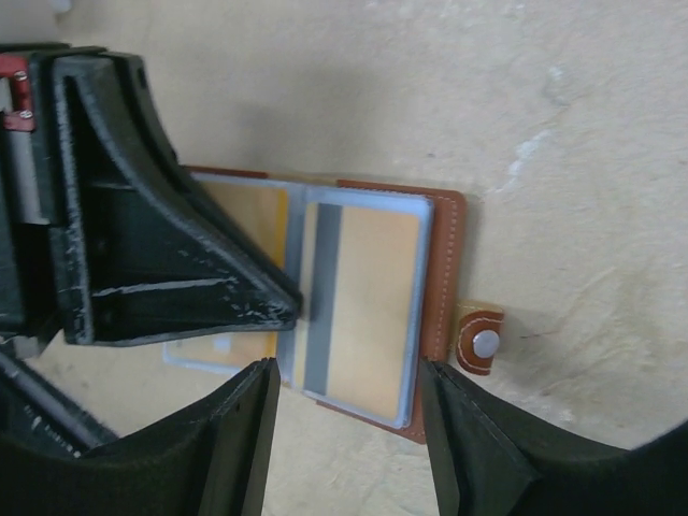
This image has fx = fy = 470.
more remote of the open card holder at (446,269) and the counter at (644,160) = the open card holder
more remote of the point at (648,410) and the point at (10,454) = the point at (648,410)
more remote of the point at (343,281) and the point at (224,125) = the point at (224,125)
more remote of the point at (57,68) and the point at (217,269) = the point at (217,269)
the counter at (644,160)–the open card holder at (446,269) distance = 3 inches
